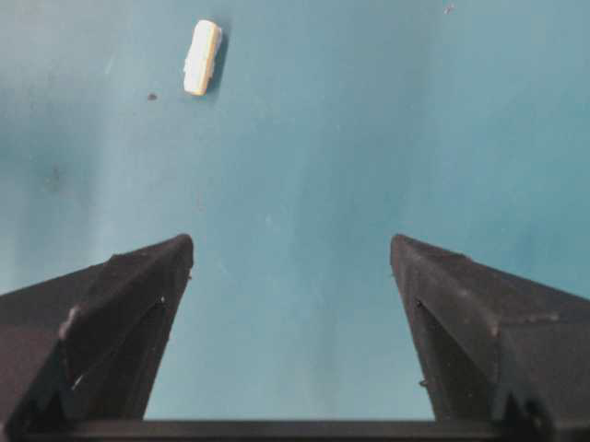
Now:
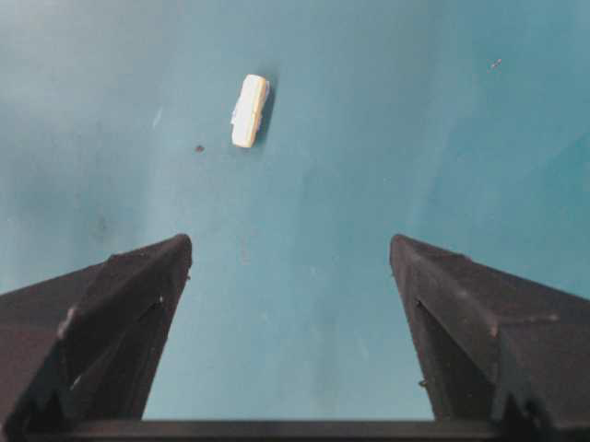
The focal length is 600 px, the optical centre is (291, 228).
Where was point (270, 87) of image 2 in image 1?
[223, 34]
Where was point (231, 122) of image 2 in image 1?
[183, 69]
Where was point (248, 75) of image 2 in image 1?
[199, 21]
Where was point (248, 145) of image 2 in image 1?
[200, 92]
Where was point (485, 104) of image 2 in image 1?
[439, 49]
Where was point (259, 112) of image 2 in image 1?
[212, 60]
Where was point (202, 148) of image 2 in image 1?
[155, 96]
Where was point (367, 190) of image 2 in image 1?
[321, 137]
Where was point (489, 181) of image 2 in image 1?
[443, 128]
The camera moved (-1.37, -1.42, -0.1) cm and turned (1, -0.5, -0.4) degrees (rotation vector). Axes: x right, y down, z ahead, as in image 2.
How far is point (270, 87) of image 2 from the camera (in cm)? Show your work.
Match in image 1: (223, 34)
Lens distortion: small
Corrected for the turn = (223, 34) rotated by (-1, 0.5, 0.4) degrees = (230, 45)
Parallax in y = 45 - 87 = -42 px
Pixels from centre = 45 - 228 = -183 px
Depth = (focal length * move down - pixels from centre * move ahead) / parallax = (600 * (-1.42) - (-183) * (-0.1)) / (-42) = (-852 - 18.3) / (-42) = -870.3 / (-42) = 20.7 cm
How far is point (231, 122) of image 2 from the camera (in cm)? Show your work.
Match in image 1: (183, 69)
Lens distortion: small
Corrected for the turn = (183, 69) rotated by (-1, 0.5, 0.4) degrees = (190, 80)
Parallax in y = 80 - 122 = -42 px
Pixels from centre = 80 - 228 = -148 px
Depth = (focal length * move down - pixels from centre * move ahead) / parallax = (600 * (-1.42) - (-148) * (-0.1)) / (-42) = (-852 - 14.8) / (-42) = -866.8 / (-42) = 20.6 cm
